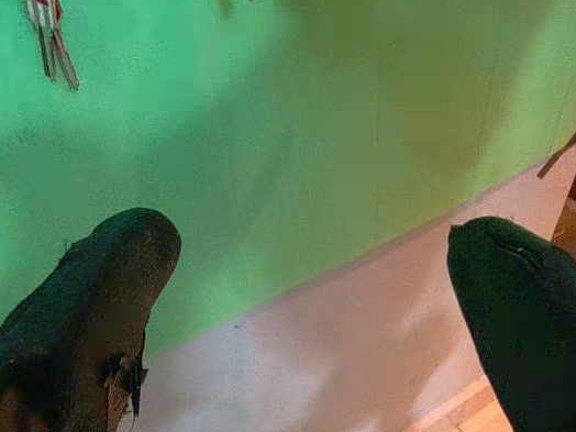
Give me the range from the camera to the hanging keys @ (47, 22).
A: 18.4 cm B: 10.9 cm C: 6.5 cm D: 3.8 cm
A
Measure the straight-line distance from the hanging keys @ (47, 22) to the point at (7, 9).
1.6 cm.
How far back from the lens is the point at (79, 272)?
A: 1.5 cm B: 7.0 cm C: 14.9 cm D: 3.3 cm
B
